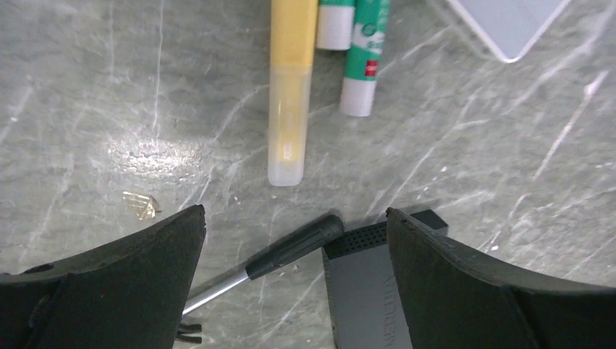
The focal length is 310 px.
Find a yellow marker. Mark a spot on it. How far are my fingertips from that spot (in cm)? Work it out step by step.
Where the fingertips would meet: pixel (294, 213), depth ≈ 14.9 cm
Yellow marker: pixel (283, 78), depth ≈ 17.2 cm
Ahead = object depth - fingertip depth = 17.2 - 14.9 = 2.3 cm
Right of the fingertips ≈ -0.7 cm
Down from the fingertips ≈ -7.1 cm
Total distance = sqrt(ahead^2 + right^2 + down^2) = sqrt(2.3^2 + (-0.7)^2 + (-7.1)^2) = 7.5 cm
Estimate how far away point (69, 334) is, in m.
0.07
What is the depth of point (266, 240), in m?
0.24
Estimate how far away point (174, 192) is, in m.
0.21
